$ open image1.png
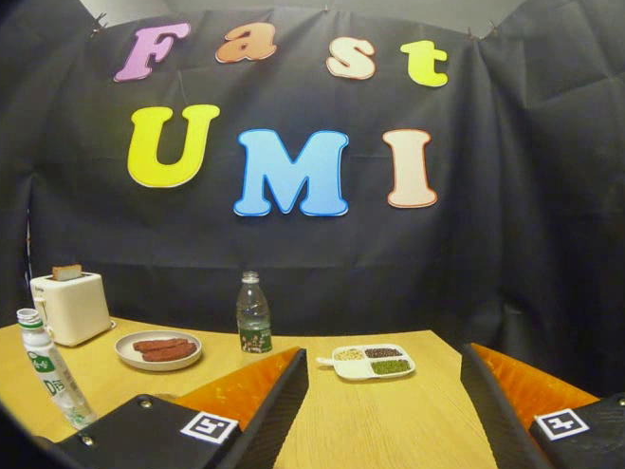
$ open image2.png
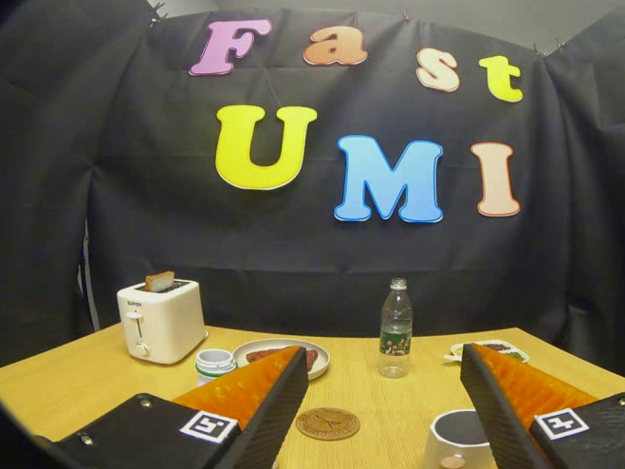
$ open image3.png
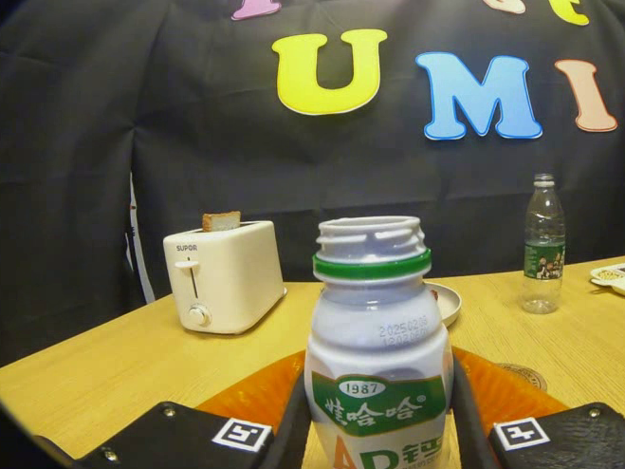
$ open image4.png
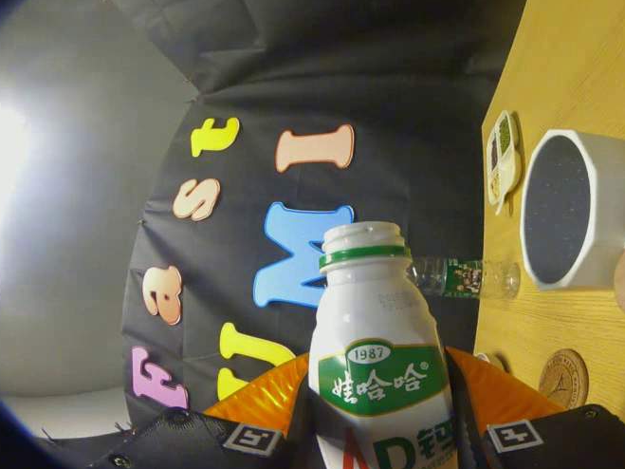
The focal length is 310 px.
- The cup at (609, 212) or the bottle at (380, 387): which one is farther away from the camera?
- the bottle
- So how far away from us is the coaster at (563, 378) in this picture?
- around 17.4 centimeters
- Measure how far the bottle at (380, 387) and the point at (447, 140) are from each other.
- around 94.0 centimeters
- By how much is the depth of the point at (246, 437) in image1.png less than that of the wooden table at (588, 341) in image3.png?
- 16.2 centimeters
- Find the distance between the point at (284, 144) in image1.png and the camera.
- around 92.7 centimeters
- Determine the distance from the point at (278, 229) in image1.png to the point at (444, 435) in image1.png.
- around 74.1 centimeters
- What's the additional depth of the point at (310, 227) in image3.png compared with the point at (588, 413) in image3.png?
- around 73.9 centimeters
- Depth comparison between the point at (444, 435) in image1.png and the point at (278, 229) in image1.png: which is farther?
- the point at (278, 229) in image1.png
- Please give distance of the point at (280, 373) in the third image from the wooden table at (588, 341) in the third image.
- around 36.4 centimeters
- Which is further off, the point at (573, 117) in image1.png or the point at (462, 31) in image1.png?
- the point at (462, 31) in image1.png
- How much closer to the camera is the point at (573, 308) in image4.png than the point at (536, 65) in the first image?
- 46.3 centimeters
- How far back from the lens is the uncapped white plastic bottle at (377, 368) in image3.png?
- around 8.6 centimeters
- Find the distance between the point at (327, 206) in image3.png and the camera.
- around 77.1 centimeters
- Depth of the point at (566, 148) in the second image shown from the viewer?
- around 83.5 centimeters
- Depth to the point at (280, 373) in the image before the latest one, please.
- around 11.9 centimeters
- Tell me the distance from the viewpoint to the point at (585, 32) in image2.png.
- around 59.7 centimeters
